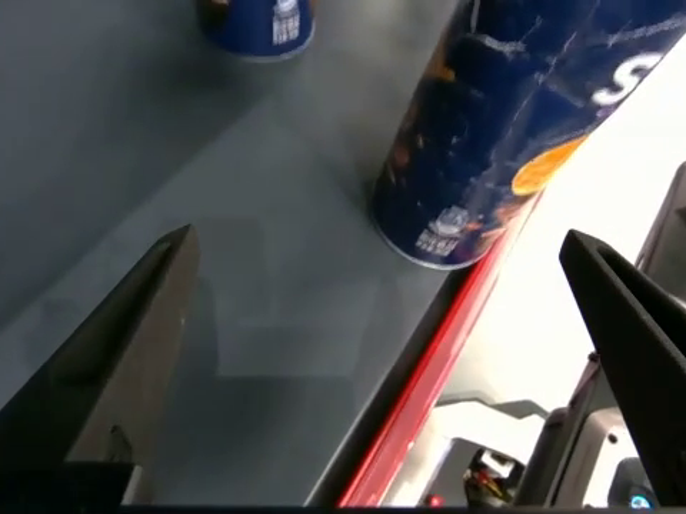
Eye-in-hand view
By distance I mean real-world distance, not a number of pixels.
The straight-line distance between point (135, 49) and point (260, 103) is 3 inches.
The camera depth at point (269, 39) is 10 inches.
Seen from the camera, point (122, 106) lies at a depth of 9 inches.
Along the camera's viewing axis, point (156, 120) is 9 inches out.
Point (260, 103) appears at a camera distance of 10 inches.
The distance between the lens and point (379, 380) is 8 inches.
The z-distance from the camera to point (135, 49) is 10 inches.
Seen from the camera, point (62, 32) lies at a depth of 10 inches.
